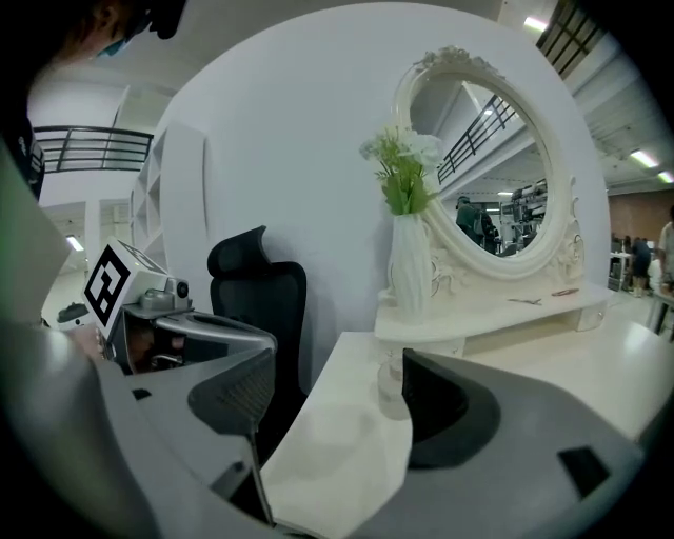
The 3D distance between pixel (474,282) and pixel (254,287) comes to 66.0 centimetres.
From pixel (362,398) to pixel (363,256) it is 35.8 centimetres.
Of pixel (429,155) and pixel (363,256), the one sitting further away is pixel (363,256).
